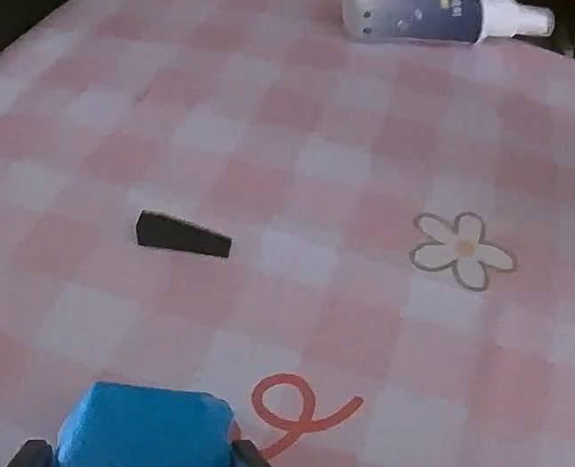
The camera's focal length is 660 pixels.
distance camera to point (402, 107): 11.5 inches.
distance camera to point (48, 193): 9.4 inches.
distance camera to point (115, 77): 11.7 inches.
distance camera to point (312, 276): 8.6 inches.
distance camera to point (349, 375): 7.5 inches.
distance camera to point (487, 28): 12.9 inches.
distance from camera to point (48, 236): 8.8 inches.
